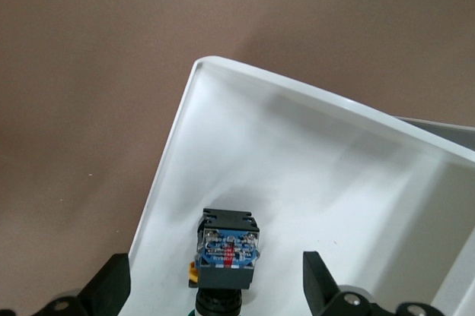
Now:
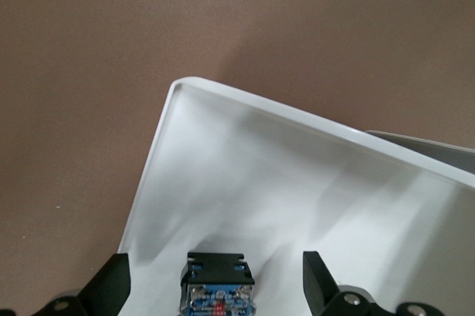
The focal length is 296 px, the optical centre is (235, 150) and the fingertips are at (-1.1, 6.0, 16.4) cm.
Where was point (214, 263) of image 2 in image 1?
[225, 216]
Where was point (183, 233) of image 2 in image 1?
[200, 194]
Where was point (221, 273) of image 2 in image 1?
[232, 223]
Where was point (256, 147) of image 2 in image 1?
[269, 122]
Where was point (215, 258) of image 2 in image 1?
[226, 213]
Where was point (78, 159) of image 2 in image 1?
[109, 133]
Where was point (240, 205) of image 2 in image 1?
[250, 169]
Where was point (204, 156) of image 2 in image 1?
[222, 128]
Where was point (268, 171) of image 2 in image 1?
[278, 142]
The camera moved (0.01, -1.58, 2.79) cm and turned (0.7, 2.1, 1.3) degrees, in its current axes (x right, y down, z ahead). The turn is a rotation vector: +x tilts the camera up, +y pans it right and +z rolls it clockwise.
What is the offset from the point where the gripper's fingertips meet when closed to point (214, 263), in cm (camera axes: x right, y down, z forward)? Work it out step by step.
Match in image 1: (225, 216)
Lens distortion: small
With the camera's turn undone = (225, 216) rotated by (-0.7, -2.1, -1.3) degrees = (216, 220)
Disparity in y = 220 − 263 = -43 px
Pixels from centre = 220 − 150 = 70 px
Depth = (focal length × move down − pixels from centre × move ahead) ÷ disparity = (296 × (-1.58) − 70 × 2.79) ÷ (-43) = (-467.68 − 195.3) ÷ (-43) = -662.98 ÷ (-43) = 15.4 cm
Right of the camera = (x − centre x) × depth ÷ focal length = (214 − 235) × 15.4 ÷ 296 = -1.1 cm
Down from the camera = (y − centre y) × depth ÷ focal length = (263 − 150) × 15.4 ÷ 296 = 5.9 cm
From the fingertips = (right, down, depth) − fingertips = (-1.1, 5.9, 15.4) − (-1.1, 6.0, 16.4) = (0.0, -0.1, -1.0) cm
Between the fingers? yes
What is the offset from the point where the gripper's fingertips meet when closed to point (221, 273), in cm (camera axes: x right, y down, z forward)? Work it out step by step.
Match in image 1: (232, 223)
Lens distortion: small
With the camera's turn undone = (232, 223) rotated by (-0.7, -2.1, -1.3) degrees = (223, 227)
Disparity in y = 227 − 273 = -46 px
Pixels from centre = 227 − 150 = 77 px
Depth = (focal length × move down − pixels from centre × move ahead) ÷ disparity = (296 × (-1.58) − 77 × 2.79) ÷ (-46) = (-467.68 − 214.83) ÷ (-46) = -682.51 ÷ (-46) = 14.8 cm
Right of the camera = (x − centre x) × depth ÷ focal length = (221 − 235) × 14.8 ÷ 296 = -0.7 cm
Down from the camera = (y − centre y) × depth ÷ focal length = (273 − 150) × 14.8 ÷ 296 = 6.2 cm
From the fingertips = (right, down, depth) − fingertips = (-0.7, 6.2, 14.8) − (-1.1, 6.0, 16.4) = (0.4, 0.2, -1.6) cm
Between the fingers? yes
